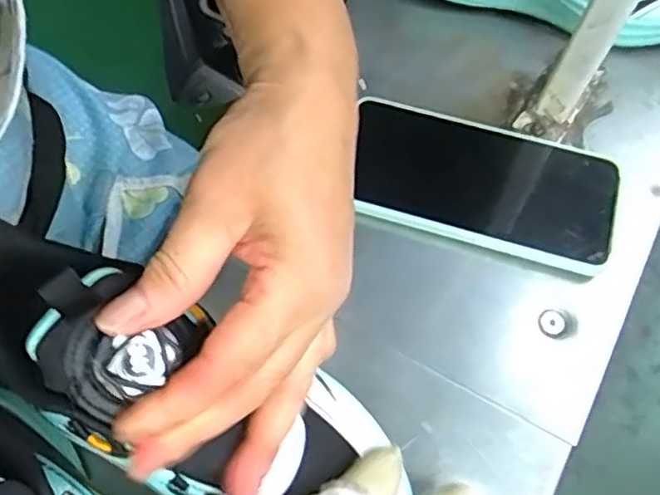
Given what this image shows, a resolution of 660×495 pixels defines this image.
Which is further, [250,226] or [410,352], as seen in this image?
[410,352]

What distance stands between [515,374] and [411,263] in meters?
0.080

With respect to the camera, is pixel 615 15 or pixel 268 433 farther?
pixel 615 15

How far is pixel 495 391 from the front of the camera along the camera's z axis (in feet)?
1.061

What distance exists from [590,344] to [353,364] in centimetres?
12.6

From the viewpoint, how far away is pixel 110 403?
221 mm

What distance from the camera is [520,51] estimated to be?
0.414 meters

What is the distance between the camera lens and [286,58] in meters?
0.216

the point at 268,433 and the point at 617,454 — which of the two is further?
the point at 617,454

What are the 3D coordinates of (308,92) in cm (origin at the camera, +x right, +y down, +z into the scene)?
(-0.7, -5.2, 21.1)

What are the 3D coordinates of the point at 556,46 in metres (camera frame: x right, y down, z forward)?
(0.148, -0.131, 0.410)

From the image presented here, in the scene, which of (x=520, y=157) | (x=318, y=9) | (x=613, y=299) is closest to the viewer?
(x=318, y=9)

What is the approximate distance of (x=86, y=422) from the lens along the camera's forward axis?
8.67 inches

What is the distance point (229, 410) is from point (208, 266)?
5.2 centimetres

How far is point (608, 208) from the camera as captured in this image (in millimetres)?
353

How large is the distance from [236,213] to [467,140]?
0.216 metres

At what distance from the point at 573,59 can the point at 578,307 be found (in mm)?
135

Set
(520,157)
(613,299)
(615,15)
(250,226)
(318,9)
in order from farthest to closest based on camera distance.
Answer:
1. (520,157)
2. (613,299)
3. (615,15)
4. (318,9)
5. (250,226)

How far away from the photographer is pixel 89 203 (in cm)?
37.8

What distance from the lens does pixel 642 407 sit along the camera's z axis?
33.8 cm

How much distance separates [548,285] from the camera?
13.52 inches

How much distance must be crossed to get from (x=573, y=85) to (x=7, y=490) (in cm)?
33.0

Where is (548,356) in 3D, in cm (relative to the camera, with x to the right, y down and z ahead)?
(11.5, 5.8, 33.0)
